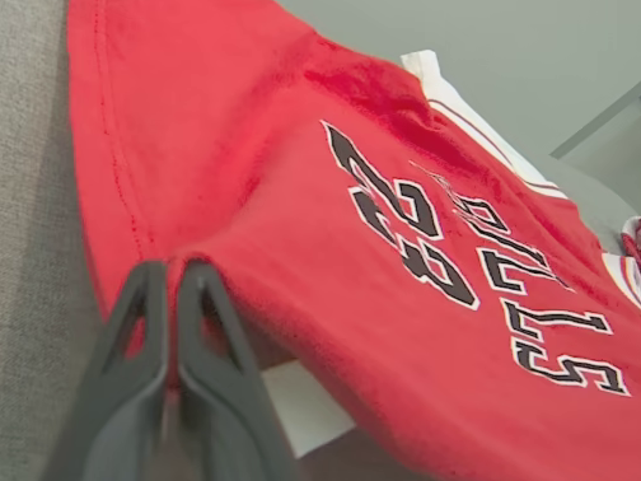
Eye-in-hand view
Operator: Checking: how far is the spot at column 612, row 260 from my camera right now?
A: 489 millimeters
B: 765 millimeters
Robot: A: 489 millimeters
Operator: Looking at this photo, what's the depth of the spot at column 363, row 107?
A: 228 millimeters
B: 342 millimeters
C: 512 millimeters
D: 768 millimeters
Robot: B: 342 millimeters
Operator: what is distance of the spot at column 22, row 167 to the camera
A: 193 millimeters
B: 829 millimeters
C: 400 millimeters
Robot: A: 193 millimeters
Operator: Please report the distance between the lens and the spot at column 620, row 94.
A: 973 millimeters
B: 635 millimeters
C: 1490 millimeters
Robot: A: 973 millimeters
